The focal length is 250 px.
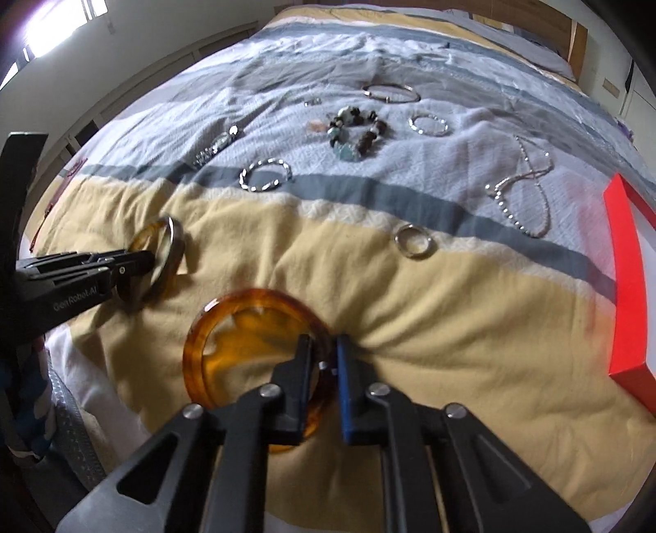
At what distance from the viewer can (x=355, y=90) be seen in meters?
0.242

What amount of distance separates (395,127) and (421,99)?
0.092 meters

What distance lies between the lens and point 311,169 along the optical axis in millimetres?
171

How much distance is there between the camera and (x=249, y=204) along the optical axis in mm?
159

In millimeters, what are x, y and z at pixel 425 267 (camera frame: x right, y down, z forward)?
(52, -4, 123)

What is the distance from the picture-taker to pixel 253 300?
0.373 ft

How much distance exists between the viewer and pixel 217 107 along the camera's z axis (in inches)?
10.33

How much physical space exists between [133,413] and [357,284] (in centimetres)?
15.0

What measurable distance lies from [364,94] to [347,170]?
160 mm

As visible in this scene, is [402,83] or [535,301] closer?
[535,301]

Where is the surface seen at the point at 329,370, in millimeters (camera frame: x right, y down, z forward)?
(2, 39, 100)

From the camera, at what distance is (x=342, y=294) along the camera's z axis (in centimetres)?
12.0

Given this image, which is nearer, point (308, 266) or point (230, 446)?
point (230, 446)

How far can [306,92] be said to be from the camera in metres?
0.244

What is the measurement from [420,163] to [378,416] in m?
0.164

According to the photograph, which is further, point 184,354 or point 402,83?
point 402,83

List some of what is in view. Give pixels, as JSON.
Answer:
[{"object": "glossy amber resin bangle", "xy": [213, 332]}]

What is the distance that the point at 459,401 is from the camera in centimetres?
9.0
